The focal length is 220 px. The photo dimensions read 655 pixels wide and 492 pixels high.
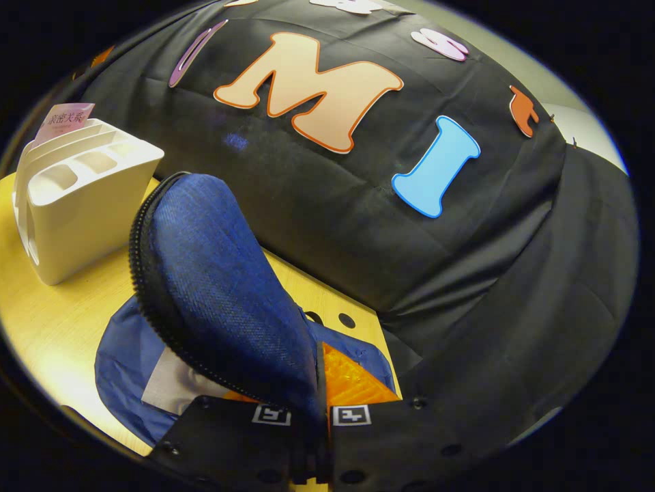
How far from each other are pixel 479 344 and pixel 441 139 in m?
0.691

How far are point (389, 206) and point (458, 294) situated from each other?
395 mm

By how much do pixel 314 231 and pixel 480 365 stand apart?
2.316ft

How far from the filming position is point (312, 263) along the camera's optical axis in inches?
21.37

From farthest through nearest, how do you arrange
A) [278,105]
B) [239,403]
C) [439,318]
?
[439,318] → [278,105] → [239,403]

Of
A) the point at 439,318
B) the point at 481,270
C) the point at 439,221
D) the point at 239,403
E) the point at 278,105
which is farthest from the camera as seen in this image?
the point at 439,318

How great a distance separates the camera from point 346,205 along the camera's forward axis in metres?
0.476

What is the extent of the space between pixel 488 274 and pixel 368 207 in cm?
47.4

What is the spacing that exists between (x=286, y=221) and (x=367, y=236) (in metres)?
0.193

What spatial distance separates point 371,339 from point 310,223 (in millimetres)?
341

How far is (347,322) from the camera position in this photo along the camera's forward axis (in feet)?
1.551

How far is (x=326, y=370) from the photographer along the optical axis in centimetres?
10.0

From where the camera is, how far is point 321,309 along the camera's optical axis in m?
0.461

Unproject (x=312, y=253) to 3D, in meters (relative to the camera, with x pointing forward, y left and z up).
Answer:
(0.529, 0.037, -0.020)

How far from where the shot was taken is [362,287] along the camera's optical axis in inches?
22.29

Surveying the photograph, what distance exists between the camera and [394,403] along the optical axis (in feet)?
0.208

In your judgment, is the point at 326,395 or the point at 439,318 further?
the point at 439,318

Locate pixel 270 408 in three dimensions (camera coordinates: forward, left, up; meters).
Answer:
(0.061, 0.021, -0.073)

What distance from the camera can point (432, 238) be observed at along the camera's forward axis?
504 mm

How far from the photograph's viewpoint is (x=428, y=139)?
16.07 inches

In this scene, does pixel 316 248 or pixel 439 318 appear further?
pixel 439 318

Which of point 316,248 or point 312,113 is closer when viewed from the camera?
point 312,113

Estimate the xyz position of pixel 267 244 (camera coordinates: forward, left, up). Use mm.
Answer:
(526, 149, 3)
